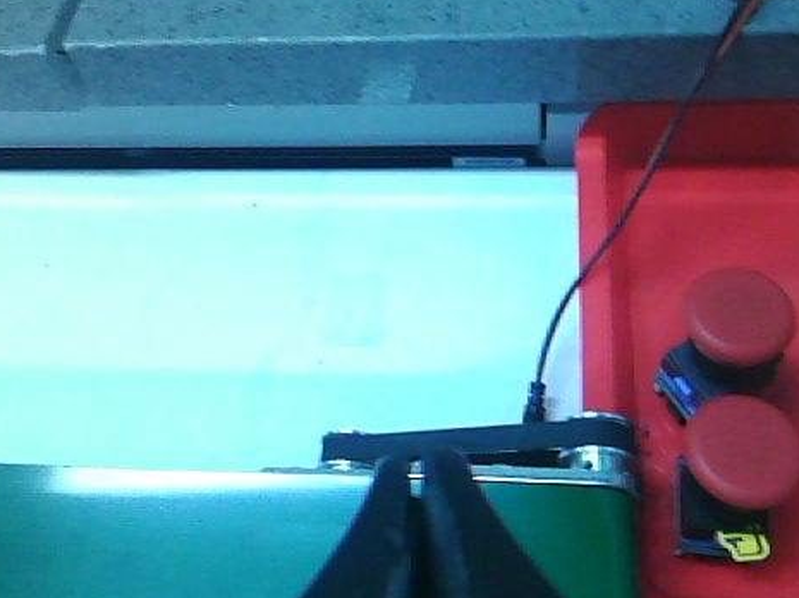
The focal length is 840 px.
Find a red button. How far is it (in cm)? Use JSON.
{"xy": [743, 447], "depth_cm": 27.1}
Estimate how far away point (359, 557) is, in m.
0.085
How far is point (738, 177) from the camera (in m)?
0.422
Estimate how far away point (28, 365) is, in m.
0.418
